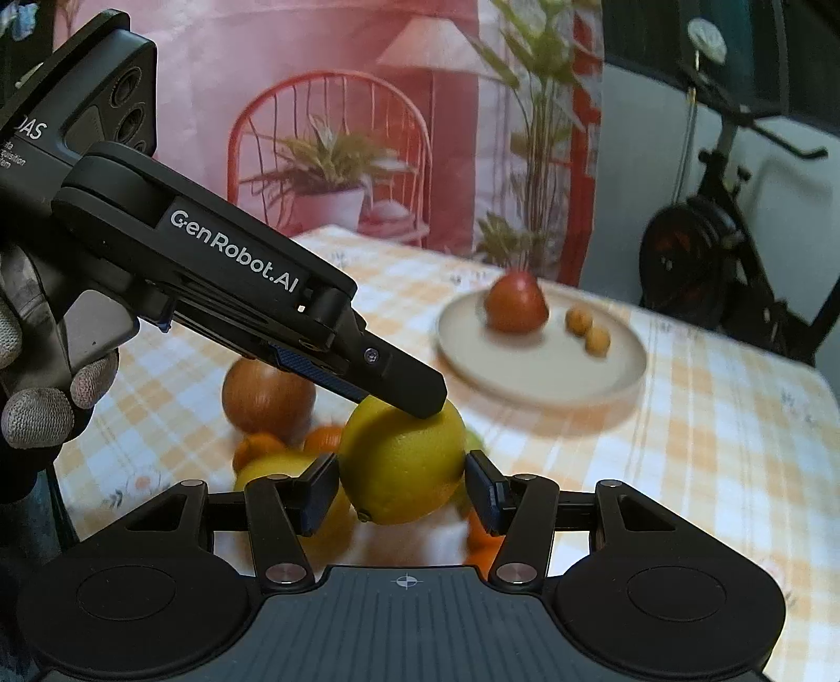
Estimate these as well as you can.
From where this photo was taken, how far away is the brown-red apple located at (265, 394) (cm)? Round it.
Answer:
The depth is 24 centimeters.
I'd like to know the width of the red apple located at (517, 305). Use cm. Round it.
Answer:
Roughly 6 centimeters.
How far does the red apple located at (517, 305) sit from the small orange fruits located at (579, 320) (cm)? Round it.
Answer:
About 8 centimeters apart.
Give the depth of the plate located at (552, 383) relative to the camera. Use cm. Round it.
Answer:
Somewhere near 31 centimeters.
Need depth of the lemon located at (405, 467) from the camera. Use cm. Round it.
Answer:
The lemon located at (405, 467) sits about 13 centimeters away.
